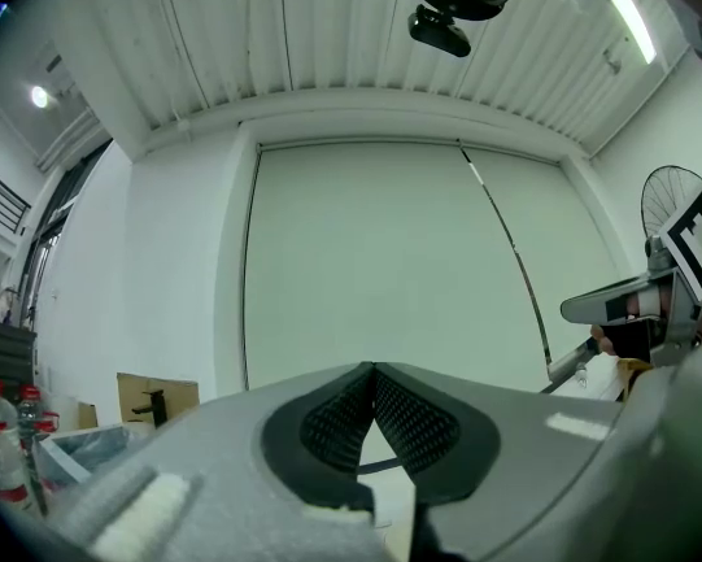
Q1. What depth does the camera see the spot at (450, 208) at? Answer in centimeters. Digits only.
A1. 115.8

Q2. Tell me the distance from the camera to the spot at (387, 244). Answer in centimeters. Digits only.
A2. 106.8

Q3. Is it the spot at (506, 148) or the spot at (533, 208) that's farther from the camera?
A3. spot at (506, 148)

